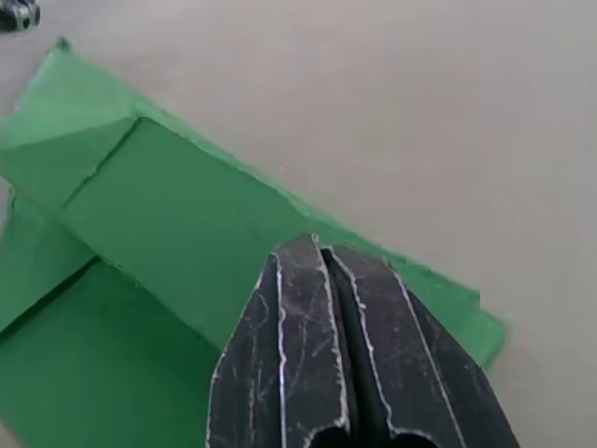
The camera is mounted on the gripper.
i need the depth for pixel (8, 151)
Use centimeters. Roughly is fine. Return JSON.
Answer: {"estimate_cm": 14}
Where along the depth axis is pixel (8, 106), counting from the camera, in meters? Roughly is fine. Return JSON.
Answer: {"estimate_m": 0.16}
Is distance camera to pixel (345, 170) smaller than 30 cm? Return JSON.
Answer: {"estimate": true}
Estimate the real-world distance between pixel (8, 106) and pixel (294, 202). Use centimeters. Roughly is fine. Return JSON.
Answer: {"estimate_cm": 9}
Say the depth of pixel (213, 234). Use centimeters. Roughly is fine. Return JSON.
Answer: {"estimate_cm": 12}
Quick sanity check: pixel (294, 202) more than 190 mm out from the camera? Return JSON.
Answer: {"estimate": false}
